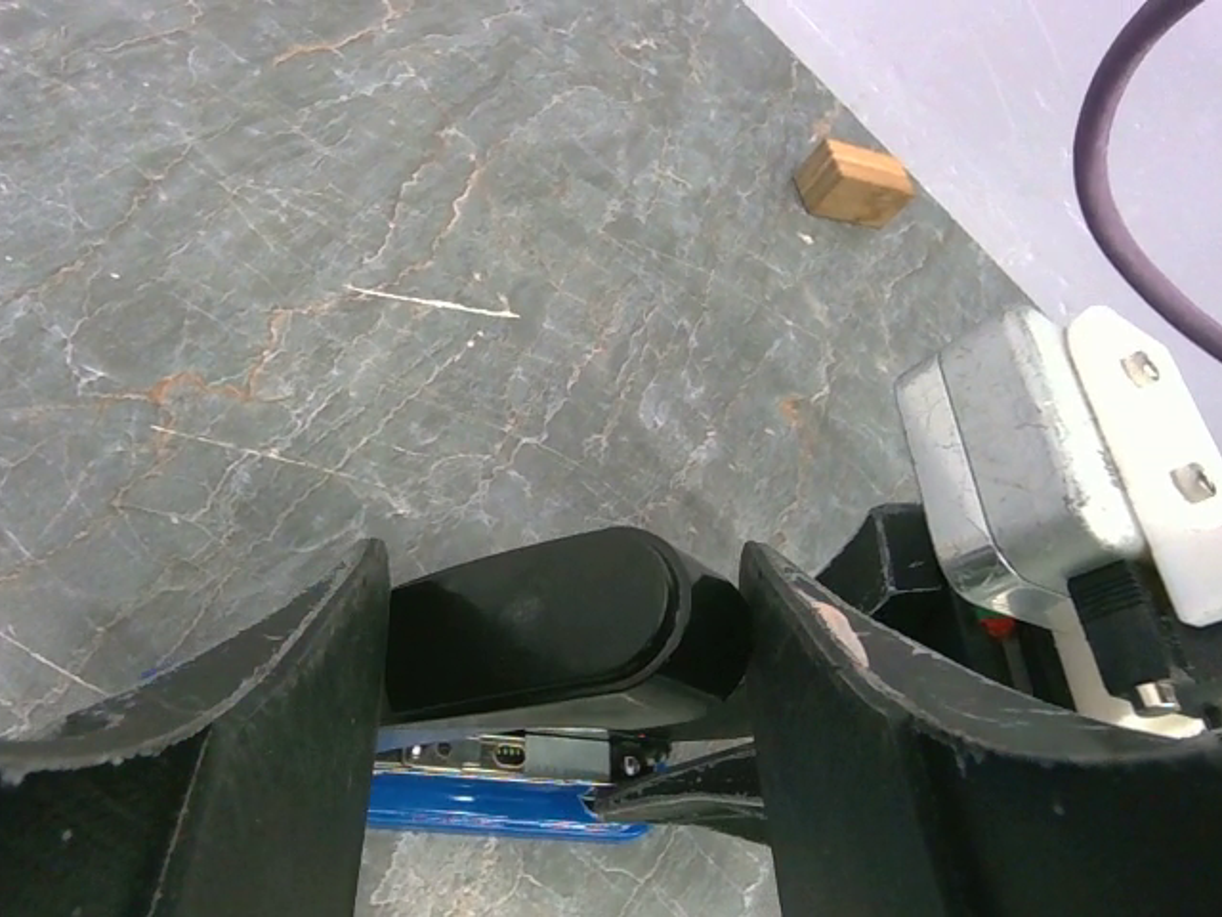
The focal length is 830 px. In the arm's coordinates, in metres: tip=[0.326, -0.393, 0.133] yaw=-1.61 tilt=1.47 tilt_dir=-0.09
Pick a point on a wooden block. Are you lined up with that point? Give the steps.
Wooden block: pixel (852, 182)
Going straight down, the gripper lands at: (401, 729)
Gap right in the image ≈ 0.204 m
Gap up in the image ≈ 0.306 m
Image right, in the arm's axes = (cos(yaw), sin(yaw)) = (cos(-1.61), sin(-1.61)) = (-0.039, -0.999)
Image up, in the arm's axes = (-sin(yaw), cos(yaw)) = (0.999, -0.039)
Move = gap right · image right + gap up · image up = 0.204 · (-0.039, -0.999) + 0.306 · (0.999, -0.039) = (0.298, -0.216) m
Target = tip + move = (0.326, -0.393) + (0.298, -0.216) = (0.624, -0.609) m
Length of the move = √(0.298² + (-0.216)²) = 0.368 m
Lined up (within 0.02 m)? 0.368 ≥ 0.02, so no
